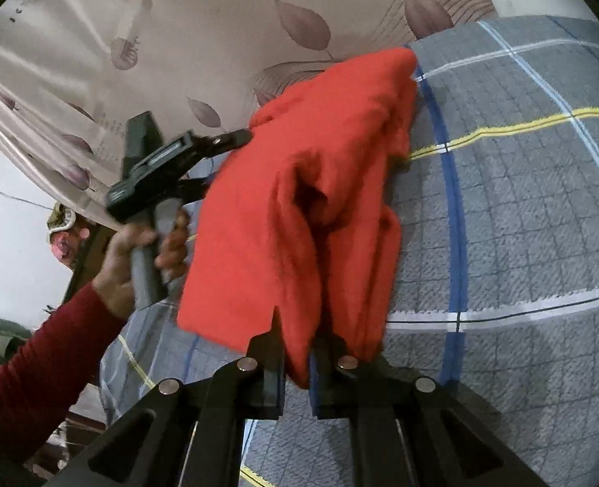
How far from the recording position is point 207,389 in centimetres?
7.0

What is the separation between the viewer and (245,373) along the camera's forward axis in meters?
0.075

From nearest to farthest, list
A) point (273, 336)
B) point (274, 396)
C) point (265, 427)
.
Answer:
point (274, 396)
point (273, 336)
point (265, 427)

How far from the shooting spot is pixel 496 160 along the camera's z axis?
10.6 centimetres

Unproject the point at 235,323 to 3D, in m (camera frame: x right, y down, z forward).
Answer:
(-0.038, 0.048, 0.144)

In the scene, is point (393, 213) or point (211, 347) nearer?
point (393, 213)

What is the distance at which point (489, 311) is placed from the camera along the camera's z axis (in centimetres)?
7.9

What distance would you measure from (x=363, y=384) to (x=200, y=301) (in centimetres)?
14.1

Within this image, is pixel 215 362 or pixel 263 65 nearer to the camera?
pixel 215 362

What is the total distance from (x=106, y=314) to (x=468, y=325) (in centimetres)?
32.3

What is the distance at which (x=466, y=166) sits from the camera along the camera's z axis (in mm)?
120

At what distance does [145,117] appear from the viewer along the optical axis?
0.743ft

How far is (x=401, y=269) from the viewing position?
0.120 metres

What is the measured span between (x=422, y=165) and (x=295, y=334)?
127 millimetres

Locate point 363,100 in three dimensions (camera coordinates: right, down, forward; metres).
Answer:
(0.040, -0.089, 0.137)

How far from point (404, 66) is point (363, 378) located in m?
0.200

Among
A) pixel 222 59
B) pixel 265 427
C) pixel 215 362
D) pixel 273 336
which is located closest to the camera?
pixel 273 336

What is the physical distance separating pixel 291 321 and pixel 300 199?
0.058m

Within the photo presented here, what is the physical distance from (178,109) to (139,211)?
32.8 centimetres

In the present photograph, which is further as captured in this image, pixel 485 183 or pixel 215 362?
pixel 215 362

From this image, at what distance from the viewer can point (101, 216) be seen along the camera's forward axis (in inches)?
36.30

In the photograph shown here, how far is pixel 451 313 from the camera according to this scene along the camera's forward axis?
0.300ft

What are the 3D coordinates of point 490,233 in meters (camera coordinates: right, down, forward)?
(0.089, -0.005, 0.094)
